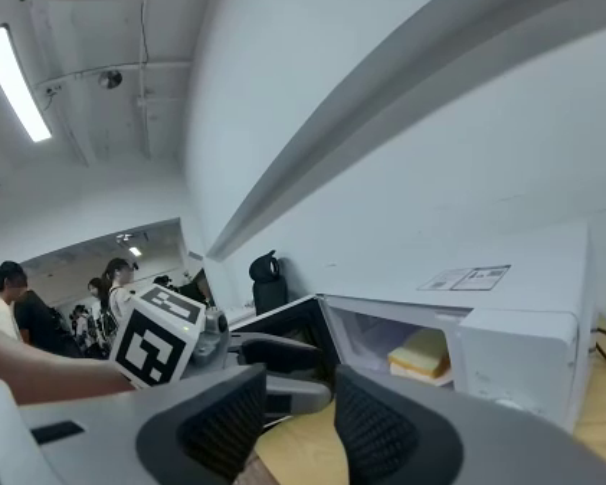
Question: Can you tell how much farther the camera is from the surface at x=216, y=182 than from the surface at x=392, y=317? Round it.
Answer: 140 centimetres.

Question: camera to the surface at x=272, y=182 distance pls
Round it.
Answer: 115 centimetres.

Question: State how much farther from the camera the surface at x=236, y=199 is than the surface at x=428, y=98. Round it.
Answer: 86 centimetres.

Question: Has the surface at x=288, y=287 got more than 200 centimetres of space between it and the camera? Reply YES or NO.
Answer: NO.

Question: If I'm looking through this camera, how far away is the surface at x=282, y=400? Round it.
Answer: 15 centimetres.

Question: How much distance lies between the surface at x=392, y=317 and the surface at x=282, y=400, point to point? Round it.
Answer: 18 centimetres.

